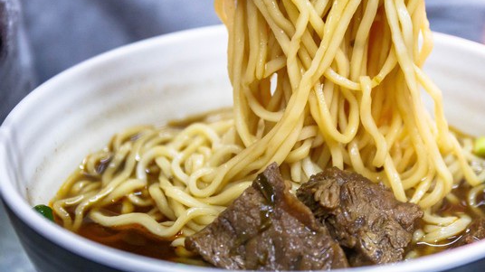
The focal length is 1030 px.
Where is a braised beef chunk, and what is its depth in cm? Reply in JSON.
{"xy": [267, 232], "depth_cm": 33.3}
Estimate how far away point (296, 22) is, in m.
0.369
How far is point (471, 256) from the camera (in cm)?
29.1
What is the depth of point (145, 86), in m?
0.430
